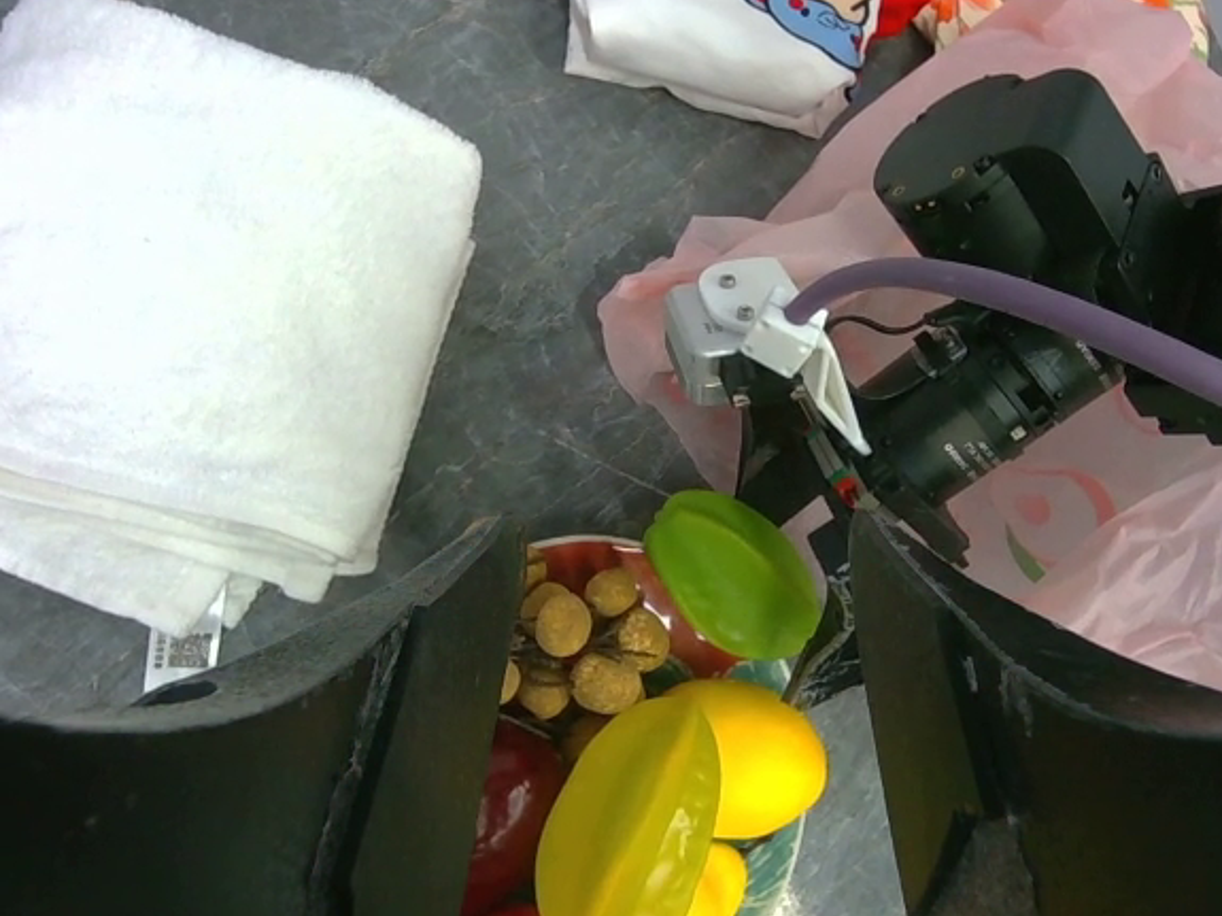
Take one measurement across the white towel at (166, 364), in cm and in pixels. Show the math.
Physical span ≈ 23.7 cm
Opposite edges: (91, 604), (264, 53)
Span in the image = √((264 - 91)² + (604 - 53)²) = 578 px
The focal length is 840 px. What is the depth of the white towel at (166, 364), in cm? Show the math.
Distance from the camera = focal length × physical span / span in the image = 840 × 23.7 / 578 = 34.4 cm
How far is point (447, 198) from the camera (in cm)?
37.7
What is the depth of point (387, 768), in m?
0.085
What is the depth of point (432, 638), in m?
0.099
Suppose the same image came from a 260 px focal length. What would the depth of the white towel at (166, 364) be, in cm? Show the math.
Distance from the camera = focal length × physical span / span in the image = 260 × 23.7 / 578 = 10.7 cm
